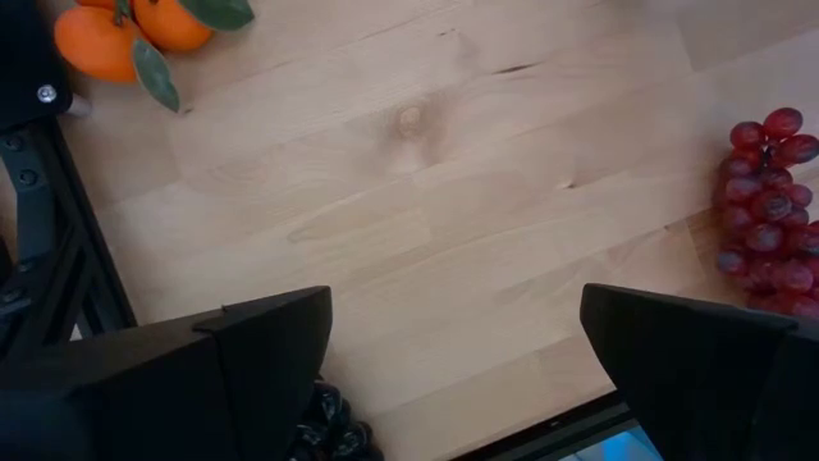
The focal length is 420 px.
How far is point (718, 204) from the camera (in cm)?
28.4
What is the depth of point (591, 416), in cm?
26.9
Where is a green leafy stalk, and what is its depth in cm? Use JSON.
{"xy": [149, 62], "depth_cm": 21.9}
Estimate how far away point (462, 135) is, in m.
0.268
